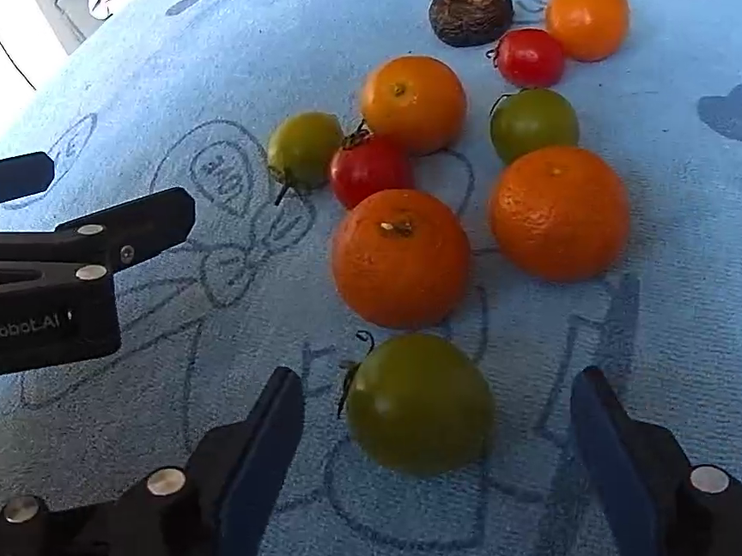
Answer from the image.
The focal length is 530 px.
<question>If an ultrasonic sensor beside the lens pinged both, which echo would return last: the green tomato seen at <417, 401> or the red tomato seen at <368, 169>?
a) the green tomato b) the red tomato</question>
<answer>b</answer>
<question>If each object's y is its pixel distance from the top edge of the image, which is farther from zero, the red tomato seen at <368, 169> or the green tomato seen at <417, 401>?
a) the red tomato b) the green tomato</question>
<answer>b</answer>
